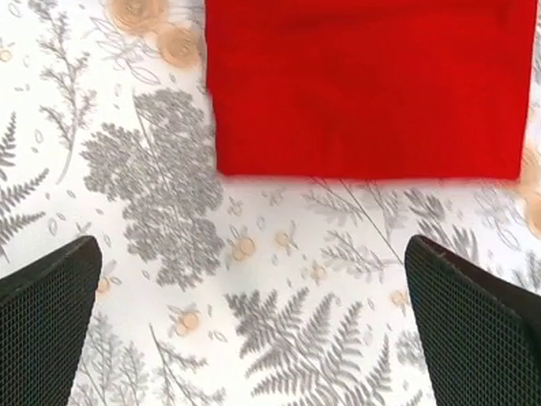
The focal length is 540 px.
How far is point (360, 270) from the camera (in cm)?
36.1
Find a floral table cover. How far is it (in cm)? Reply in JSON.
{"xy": [15, 104], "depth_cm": 34.8}
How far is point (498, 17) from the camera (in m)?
0.317
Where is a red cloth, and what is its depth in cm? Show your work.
Pixel: (372, 3)
Edge pixels: (207, 12), (534, 12)
Apparent span = 534 - 207 = 327 px
True span ≈ 19.4 cm
Depth = focal length * true span / apparent span = 540 * 19.4 / 327 = 32.0 cm
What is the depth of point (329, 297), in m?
0.356
